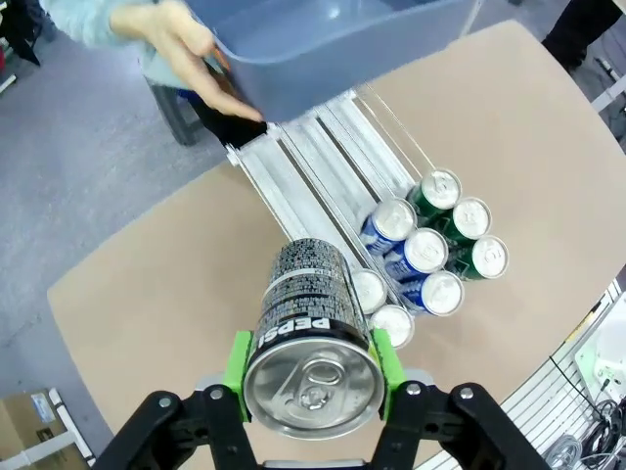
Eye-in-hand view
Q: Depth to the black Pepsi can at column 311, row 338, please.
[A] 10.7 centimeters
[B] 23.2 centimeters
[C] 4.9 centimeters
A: [A]
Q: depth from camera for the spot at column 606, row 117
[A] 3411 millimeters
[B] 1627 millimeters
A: [B]
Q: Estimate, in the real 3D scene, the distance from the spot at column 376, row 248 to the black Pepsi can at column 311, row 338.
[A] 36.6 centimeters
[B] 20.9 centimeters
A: [A]
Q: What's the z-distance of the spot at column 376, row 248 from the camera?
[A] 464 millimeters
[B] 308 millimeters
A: [A]
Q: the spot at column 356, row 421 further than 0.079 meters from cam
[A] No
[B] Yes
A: [B]
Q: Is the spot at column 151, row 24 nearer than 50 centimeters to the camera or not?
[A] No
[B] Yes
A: [B]
